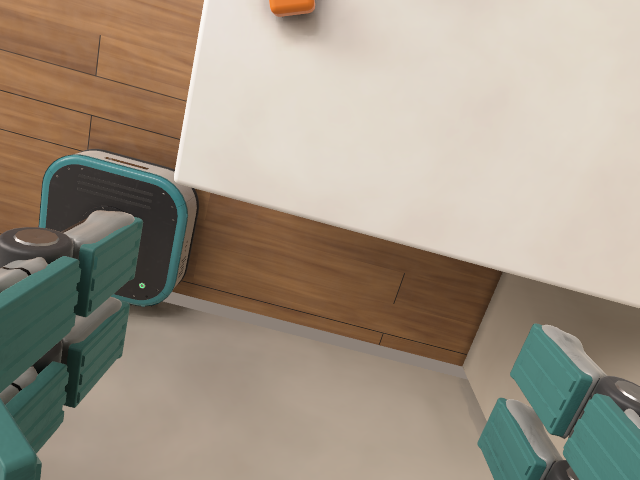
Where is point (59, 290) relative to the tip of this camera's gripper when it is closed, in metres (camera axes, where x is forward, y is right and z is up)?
(-0.050, -0.055, 0.020)

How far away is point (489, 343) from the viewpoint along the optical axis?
166.6 centimetres

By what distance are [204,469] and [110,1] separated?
4.619 feet

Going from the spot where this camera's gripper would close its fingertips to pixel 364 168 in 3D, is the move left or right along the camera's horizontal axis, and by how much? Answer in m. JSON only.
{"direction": "right", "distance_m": 0.065}

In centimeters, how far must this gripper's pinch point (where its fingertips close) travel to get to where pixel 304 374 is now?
151.5

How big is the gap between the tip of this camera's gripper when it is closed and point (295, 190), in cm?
56.9

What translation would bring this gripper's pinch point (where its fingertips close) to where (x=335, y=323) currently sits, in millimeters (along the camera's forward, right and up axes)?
(1653, 59, -292)

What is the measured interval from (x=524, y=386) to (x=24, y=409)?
0.13 metres

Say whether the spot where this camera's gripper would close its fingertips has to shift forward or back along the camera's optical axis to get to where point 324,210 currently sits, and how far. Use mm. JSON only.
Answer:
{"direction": "forward", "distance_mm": 566}

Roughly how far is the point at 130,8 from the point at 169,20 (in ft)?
0.41

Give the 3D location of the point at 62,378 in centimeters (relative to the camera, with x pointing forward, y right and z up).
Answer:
(11.0, -6.1, -3.3)

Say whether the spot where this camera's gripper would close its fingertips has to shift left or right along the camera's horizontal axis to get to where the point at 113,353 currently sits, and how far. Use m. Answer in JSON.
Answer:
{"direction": "left", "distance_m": 0.063}

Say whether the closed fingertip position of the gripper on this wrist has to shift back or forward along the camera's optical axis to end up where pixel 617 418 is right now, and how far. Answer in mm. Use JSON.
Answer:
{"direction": "back", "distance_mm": 45}

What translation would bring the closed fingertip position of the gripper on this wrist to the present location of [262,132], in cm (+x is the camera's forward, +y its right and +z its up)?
(53.3, -8.5, 18.8)

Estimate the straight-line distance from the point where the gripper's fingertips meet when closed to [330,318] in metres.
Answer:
1.67

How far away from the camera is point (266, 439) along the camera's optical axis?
50.08 inches

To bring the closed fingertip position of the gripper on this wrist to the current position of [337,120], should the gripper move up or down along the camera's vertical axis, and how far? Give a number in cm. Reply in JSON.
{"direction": "up", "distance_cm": 20.3}

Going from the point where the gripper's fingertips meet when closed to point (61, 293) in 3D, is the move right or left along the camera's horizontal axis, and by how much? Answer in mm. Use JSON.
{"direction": "left", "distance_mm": 55}

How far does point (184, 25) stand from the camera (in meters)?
1.49

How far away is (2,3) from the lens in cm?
148.5
